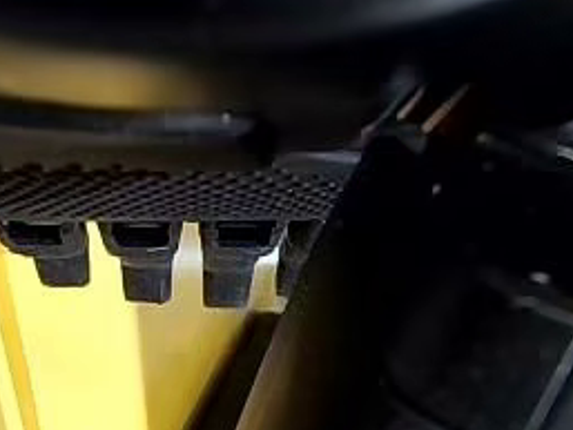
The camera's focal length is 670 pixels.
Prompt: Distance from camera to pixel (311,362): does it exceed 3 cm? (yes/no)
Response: yes

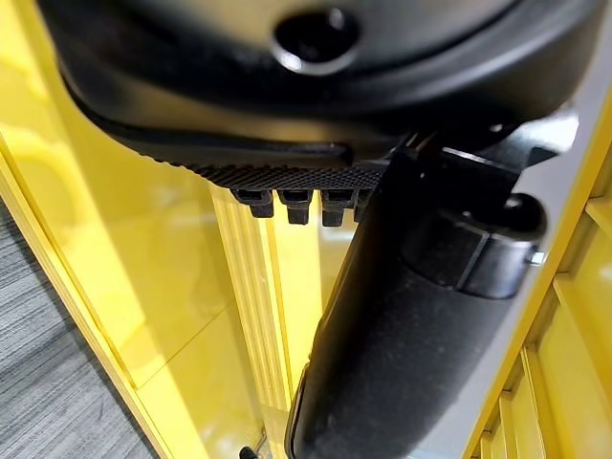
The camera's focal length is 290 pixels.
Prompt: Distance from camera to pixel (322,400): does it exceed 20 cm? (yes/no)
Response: no

